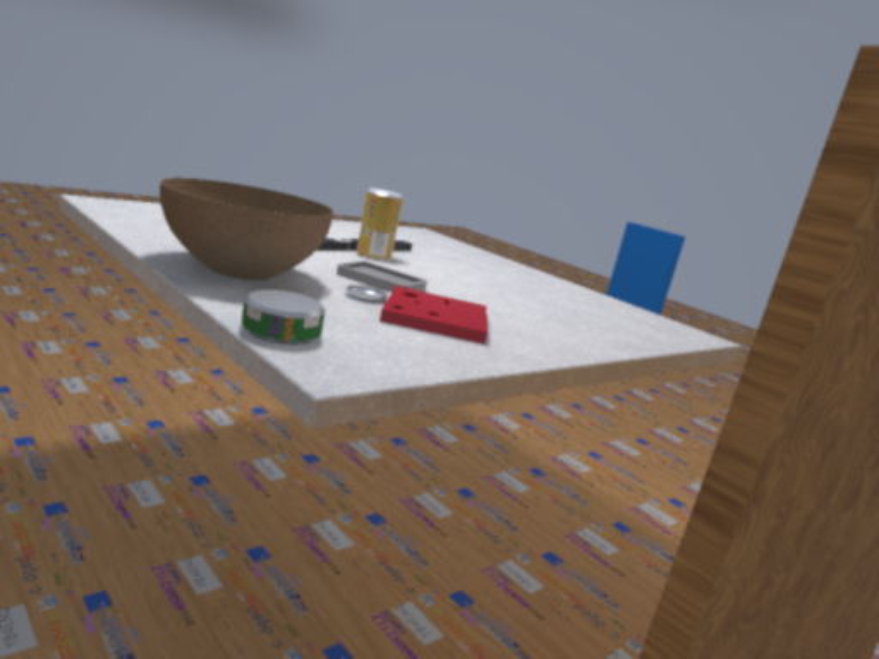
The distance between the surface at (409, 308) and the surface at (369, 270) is 23 cm.
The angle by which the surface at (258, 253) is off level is 56 deg.
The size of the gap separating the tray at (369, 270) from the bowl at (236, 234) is 7 cm.
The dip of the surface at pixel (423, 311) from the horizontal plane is 1 deg.
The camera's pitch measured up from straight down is 74 deg.
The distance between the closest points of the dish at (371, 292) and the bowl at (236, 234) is 6 cm.
